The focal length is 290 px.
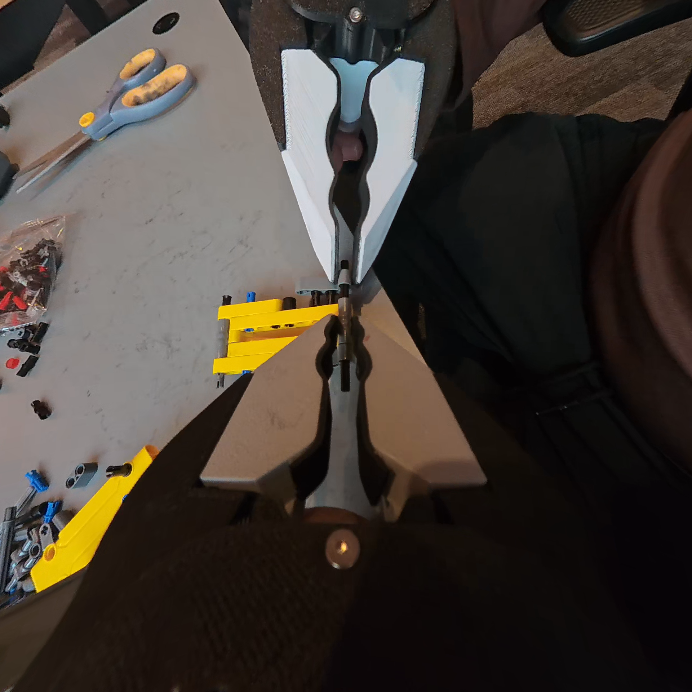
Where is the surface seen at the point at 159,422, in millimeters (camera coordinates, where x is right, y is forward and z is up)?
(-114, 178, -47)

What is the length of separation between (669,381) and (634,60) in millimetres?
1459

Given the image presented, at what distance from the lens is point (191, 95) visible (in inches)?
10.70

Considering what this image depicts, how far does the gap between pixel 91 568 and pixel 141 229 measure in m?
0.26

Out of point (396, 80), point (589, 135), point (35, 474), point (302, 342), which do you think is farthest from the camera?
point (589, 135)

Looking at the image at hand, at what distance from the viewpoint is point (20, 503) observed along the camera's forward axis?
0.580 ft

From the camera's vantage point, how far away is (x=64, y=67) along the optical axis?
1.156 feet

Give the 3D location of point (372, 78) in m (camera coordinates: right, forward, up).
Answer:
(0.012, 0.132, 0.122)

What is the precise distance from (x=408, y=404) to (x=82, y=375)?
0.770 feet

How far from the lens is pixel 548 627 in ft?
0.14

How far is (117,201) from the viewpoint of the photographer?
0.25 m

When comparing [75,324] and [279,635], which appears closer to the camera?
[279,635]

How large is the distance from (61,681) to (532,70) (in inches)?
62.16

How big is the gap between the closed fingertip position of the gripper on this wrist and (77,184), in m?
0.31

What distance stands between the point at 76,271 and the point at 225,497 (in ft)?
0.91

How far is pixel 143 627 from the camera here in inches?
1.63

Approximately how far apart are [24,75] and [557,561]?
72.4 centimetres

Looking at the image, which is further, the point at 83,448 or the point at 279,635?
the point at 83,448

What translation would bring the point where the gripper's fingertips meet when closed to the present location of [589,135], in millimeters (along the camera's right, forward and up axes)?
(215, 104, 171)

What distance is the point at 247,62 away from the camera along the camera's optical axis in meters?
0.27

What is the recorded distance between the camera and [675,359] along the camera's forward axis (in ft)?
0.51

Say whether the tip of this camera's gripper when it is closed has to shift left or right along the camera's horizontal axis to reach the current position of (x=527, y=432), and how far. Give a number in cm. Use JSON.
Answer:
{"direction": "right", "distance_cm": 15.0}

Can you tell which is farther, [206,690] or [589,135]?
[589,135]

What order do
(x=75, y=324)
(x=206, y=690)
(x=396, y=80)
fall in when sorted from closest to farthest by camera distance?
1. (x=206, y=690)
2. (x=396, y=80)
3. (x=75, y=324)

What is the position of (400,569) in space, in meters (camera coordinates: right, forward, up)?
(0.009, 0.047, -0.037)

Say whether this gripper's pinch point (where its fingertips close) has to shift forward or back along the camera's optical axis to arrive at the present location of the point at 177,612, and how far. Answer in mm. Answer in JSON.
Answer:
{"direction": "back", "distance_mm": 109}

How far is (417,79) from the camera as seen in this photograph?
0.437ft
